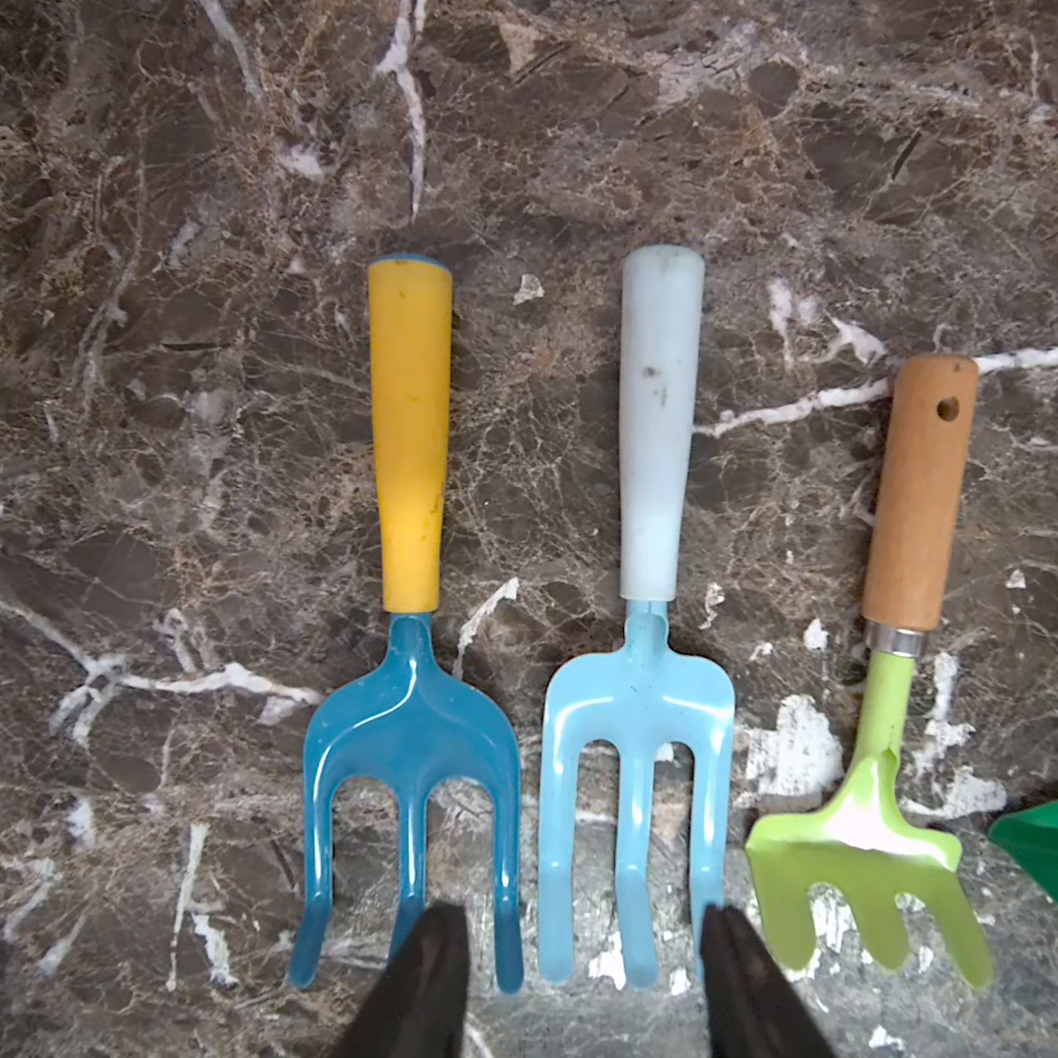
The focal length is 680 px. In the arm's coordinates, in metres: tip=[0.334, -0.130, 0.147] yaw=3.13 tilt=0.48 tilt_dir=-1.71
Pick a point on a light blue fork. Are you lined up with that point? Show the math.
Light blue fork: pixel (634, 698)
Where the gripper would land: (556, 728)
Offset right in the picture ≈ 0.026 m
Offset up in the picture ≈ 0.008 m
Picture right, in the arm's axes = (cos(yaw), sin(yaw)) = (cos(3.13), sin(3.13)) = (-1.000, 0.012)
Picture up, in the arm's axes = (-sin(yaw), cos(yaw)) = (-0.012, -1.000)
Move = offset right * picture right + offset up * picture up = 0.026 * (-1.000, 0.012) + 0.008 * (-0.012, -1.000) = (-0.026, -0.008) m
New position = tip + move = (0.334, -0.130) + (-0.026, -0.008) = (0.308, -0.138) m
Length of the move = sqrt((-0.026)^2 + (-0.008)^2) = 0.027 m
Lined up (within 0.02 m)? 0.027 >= 0.02, so no
